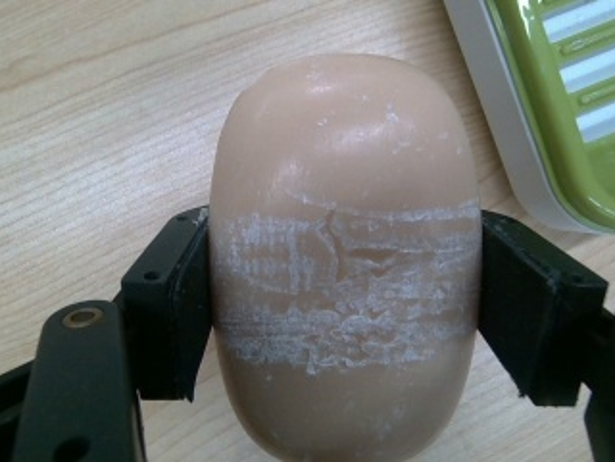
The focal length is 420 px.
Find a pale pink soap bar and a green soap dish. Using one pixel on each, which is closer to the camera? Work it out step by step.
Pale pink soap bar: at (346, 228), depth ≈ 6.7 cm
Green soap dish: at (587, 66), depth ≈ 13.4 cm
Depths: 6.7 < 13.4
Answer: pale pink soap bar
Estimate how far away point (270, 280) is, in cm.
6.9
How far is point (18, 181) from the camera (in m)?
0.13
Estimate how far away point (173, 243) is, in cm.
7.7
